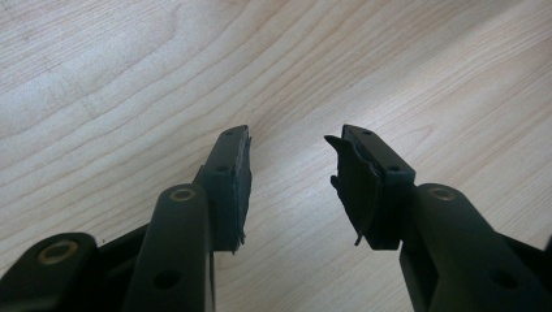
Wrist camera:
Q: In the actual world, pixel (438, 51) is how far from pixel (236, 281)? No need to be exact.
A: Roughly 0.19 metres.
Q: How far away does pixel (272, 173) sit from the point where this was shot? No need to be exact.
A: Roughly 0.16 metres.
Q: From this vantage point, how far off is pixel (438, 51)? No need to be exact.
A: Roughly 0.18 metres.
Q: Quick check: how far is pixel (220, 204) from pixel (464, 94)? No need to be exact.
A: Roughly 0.18 metres.
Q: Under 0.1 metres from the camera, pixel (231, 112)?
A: No.
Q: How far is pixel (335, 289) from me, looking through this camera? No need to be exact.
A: Roughly 0.16 metres.
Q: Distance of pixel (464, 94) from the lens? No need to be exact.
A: Roughly 0.18 metres.
